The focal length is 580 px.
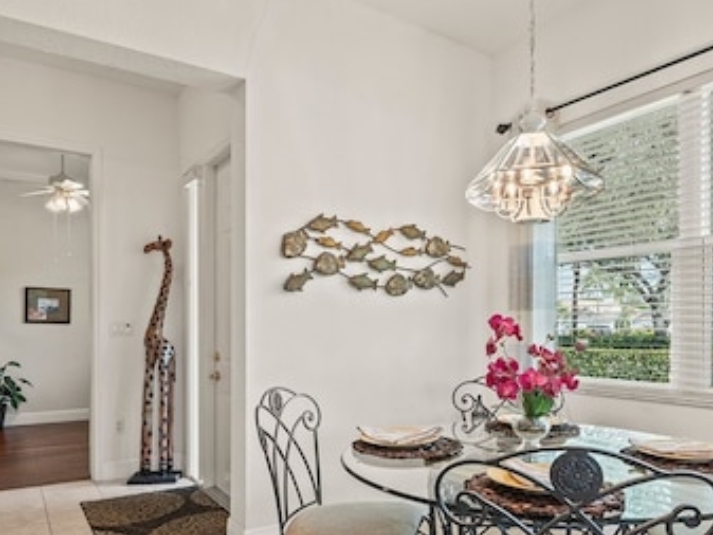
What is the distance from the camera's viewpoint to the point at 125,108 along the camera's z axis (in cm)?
489

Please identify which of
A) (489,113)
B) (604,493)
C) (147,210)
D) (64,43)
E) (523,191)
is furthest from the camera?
(147,210)

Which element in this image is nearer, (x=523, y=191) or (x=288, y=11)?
(x=523, y=191)

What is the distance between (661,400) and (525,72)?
2.26 m

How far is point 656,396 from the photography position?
2.88 m

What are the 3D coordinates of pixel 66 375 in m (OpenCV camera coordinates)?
(-3.72, 1.43, 7.51)

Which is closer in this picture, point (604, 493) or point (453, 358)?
point (604, 493)

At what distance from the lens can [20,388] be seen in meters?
7.18

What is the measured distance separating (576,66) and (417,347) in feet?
6.33

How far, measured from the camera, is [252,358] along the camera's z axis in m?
3.07

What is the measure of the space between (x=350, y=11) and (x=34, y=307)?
5.88 meters

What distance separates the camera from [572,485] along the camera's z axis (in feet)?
3.84

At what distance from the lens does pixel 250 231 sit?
3.16 m

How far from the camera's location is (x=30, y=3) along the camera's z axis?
2.68 metres

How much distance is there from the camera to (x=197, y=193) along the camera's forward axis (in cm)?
466

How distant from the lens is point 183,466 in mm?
4669

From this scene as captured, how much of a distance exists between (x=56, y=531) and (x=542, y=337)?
313 cm

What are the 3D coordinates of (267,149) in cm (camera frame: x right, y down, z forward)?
(-47, -62, 326)

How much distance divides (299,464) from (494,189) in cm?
184

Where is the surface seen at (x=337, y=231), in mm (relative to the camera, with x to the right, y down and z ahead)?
(-102, -191, 3405)

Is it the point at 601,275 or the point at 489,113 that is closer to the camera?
the point at 601,275

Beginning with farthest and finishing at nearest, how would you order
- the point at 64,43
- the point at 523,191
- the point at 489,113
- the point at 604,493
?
the point at 489,113 > the point at 64,43 > the point at 523,191 > the point at 604,493

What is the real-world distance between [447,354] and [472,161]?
1342 mm
